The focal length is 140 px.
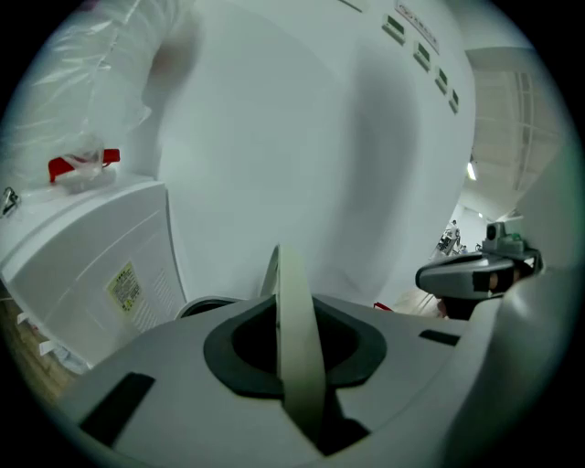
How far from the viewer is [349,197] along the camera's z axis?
1.005 ft

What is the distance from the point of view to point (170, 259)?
0.831 ft

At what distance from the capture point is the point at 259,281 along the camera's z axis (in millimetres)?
362

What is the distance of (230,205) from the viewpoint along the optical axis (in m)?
0.255

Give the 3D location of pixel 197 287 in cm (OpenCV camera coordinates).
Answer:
(-26.6, 15.8, 32.9)

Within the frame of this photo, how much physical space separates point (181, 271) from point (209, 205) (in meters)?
0.209

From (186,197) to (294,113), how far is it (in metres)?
0.259

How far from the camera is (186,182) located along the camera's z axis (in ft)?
0.703

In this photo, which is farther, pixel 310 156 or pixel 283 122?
pixel 310 156

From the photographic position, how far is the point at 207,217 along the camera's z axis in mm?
254

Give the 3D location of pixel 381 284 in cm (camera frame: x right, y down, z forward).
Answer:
(41.7, 24.8, 55.3)

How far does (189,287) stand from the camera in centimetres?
32.3

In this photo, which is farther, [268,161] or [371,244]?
[371,244]

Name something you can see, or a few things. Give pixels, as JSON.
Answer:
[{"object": "handle", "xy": [285, 274]}]

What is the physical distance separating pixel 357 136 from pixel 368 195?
143mm

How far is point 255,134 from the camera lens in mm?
207

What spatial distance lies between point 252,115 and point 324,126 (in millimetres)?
135

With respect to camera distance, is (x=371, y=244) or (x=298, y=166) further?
(x=371, y=244)
